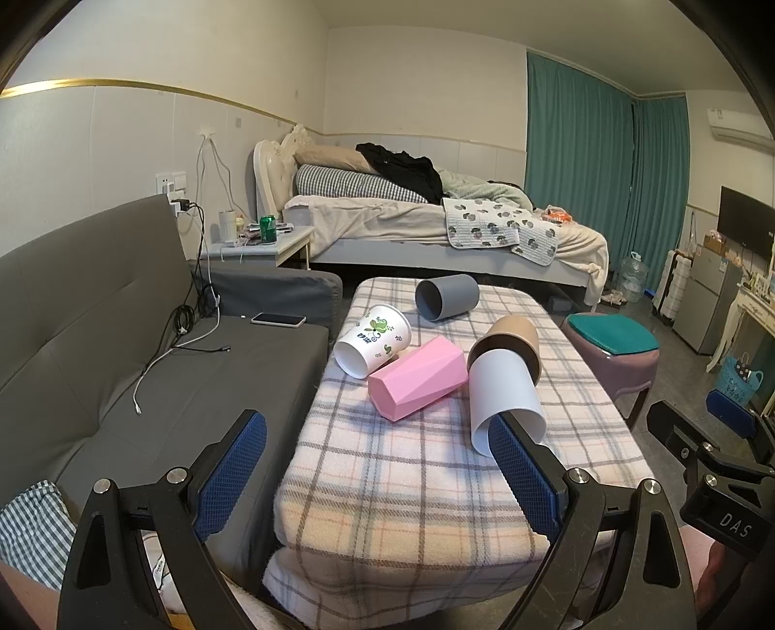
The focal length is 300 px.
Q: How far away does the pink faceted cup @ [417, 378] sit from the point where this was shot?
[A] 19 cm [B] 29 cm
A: B
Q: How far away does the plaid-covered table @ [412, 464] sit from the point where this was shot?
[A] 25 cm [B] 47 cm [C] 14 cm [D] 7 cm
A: A
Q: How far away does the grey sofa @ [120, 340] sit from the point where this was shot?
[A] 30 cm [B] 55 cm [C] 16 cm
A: B
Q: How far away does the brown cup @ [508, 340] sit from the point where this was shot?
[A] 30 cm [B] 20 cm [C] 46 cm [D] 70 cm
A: A
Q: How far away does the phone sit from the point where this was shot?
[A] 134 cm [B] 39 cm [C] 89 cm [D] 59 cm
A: C
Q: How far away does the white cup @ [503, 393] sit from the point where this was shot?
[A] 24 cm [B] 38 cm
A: A
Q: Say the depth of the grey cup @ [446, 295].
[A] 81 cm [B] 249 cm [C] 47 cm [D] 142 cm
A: C
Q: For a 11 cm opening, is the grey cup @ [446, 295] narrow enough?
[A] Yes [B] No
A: A
